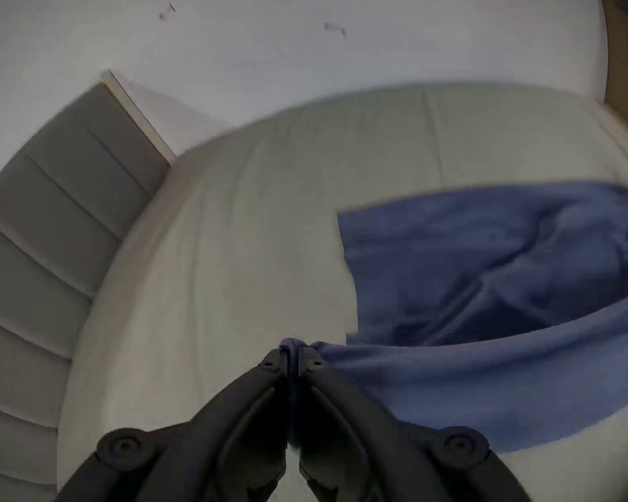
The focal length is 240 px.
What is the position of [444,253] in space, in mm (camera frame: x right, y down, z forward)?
(115, 2, 189)

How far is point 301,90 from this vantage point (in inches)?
19.47

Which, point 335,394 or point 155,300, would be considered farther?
point 155,300

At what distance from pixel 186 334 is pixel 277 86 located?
0.563 metres

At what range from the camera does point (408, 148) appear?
292mm

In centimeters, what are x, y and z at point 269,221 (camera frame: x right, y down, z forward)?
(-5.5, -3.7, 28.9)

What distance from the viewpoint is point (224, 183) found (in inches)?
15.31

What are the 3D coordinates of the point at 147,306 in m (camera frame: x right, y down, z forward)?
(-0.234, 0.079, 0.274)

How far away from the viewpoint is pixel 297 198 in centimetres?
29.8

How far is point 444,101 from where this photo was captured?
347 mm

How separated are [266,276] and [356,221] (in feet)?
0.359

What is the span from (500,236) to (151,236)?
523mm

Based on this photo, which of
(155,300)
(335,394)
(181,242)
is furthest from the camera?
(181,242)

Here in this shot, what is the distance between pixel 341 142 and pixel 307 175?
0.085 metres

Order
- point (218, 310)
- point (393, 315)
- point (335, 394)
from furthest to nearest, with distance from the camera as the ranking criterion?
point (218, 310) > point (393, 315) > point (335, 394)

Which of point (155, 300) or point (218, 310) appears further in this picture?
point (155, 300)

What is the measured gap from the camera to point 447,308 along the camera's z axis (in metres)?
0.165

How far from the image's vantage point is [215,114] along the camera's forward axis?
542 mm

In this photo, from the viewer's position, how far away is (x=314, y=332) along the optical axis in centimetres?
19.1

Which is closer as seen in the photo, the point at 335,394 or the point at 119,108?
the point at 335,394

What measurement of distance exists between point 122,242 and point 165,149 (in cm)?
35.4

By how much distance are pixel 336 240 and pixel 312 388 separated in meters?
0.177

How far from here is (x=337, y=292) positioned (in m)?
0.206
